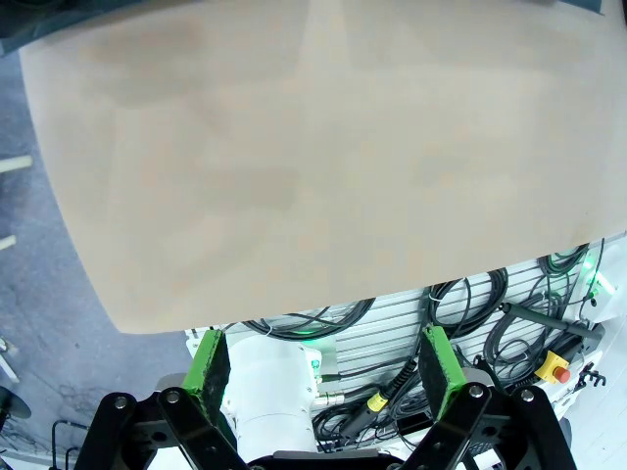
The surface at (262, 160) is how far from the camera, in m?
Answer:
Close to 0.276 m.
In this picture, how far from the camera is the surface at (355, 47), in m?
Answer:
0.243 m from the camera.
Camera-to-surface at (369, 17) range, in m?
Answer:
The surface at (369, 17) sits about 0.232 m away.
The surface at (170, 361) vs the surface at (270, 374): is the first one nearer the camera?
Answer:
no
